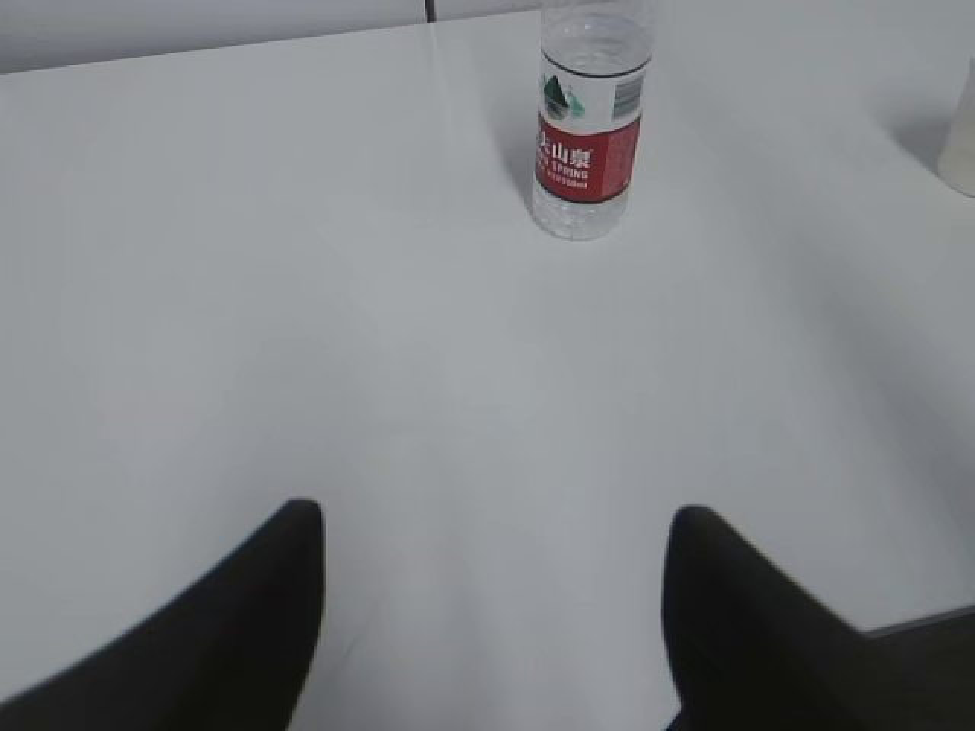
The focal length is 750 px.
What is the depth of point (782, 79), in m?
0.59
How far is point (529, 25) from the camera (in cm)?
66.3
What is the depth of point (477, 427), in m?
0.39
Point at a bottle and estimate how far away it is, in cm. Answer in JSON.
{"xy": [597, 41], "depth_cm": 38.7}
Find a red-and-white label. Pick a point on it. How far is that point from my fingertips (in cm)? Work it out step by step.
Where the fingertips would meet: pixel (504, 561), depth ≈ 12.0 cm
Red-and-white label: pixel (587, 113), depth ≈ 40.7 cm
Ahead = object depth − fingertip depth = 40.7 − 12.0 = 28.7 cm
Right of the fingertips ≈ 5.1 cm
Down from the fingertips ≈ -15.8 cm
Distance = √(ahead² + right² + down²) = √(28.7² + 5.1² + (-15.8)²) = 33.2 cm
